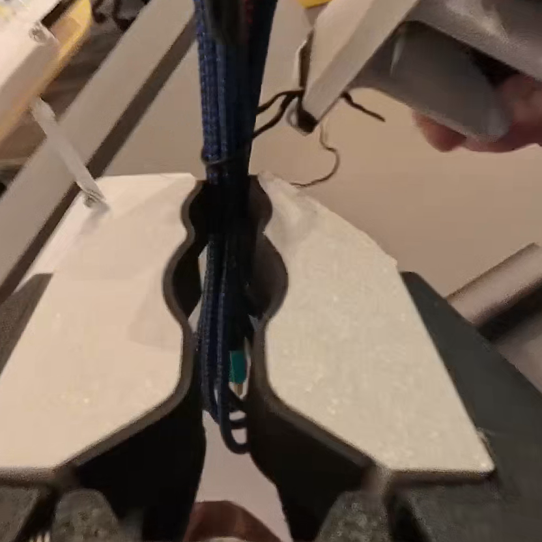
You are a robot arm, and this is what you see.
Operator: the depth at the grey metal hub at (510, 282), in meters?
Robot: approximately 0.27 m
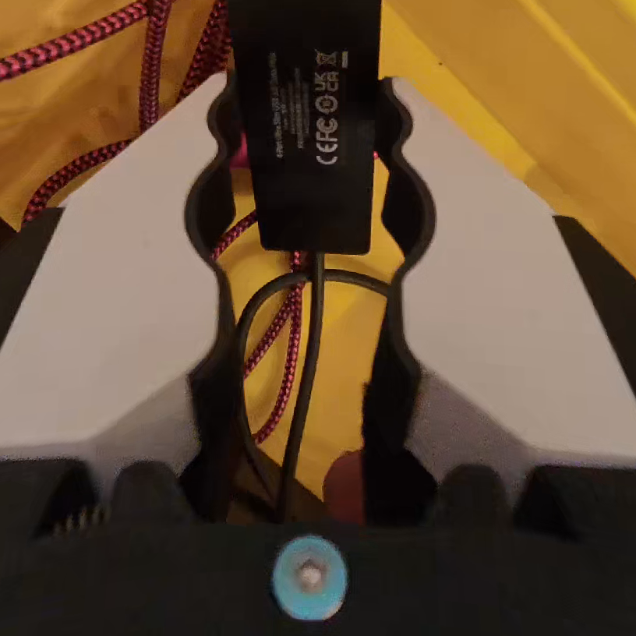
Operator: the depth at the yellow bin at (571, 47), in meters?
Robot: approximately 0.11 m
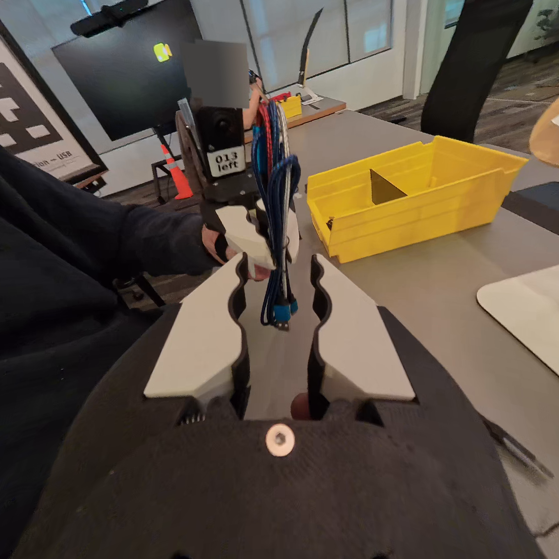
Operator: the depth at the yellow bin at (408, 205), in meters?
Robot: approximately 0.36 m
